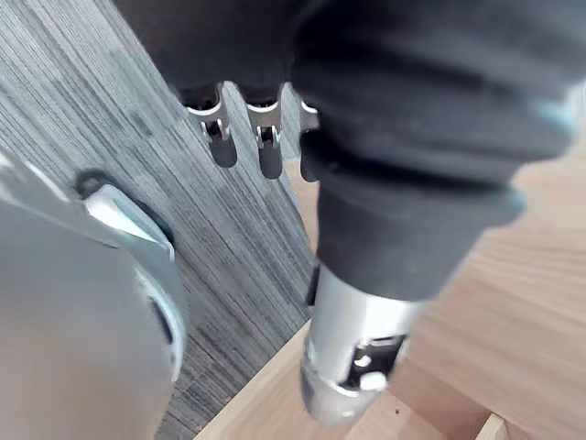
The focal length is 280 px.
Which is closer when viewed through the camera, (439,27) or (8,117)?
(439,27)

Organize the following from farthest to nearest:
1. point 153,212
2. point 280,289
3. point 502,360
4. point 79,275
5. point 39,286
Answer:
point 280,289 > point 153,212 > point 502,360 > point 79,275 > point 39,286

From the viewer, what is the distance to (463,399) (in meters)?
0.494

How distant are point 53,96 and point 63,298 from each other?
483 millimetres

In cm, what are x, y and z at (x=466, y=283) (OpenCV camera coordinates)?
(21.9, 7.4, 36.9)

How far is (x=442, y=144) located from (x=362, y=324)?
44 mm

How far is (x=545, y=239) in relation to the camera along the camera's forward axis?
27.0 centimetres

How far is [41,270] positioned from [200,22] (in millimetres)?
158

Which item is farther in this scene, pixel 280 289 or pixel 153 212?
pixel 280 289

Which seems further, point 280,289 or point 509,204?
point 280,289

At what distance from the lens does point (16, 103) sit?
424mm

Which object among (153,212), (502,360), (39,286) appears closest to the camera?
(39,286)

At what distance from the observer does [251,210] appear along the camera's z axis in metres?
0.656

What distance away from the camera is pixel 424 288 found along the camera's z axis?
0.061 m

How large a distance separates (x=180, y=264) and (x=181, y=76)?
1.892ft

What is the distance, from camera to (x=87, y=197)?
48.9cm

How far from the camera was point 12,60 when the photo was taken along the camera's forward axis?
0.414 meters

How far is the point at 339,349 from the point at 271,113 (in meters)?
0.100

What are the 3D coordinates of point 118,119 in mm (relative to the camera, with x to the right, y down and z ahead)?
(-327, -193, 497)

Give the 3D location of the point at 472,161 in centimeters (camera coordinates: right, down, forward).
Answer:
(2.6, -1.0, 4.3)

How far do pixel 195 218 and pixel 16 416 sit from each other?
0.515 meters

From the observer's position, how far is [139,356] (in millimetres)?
174

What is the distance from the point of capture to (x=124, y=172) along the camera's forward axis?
51.3cm
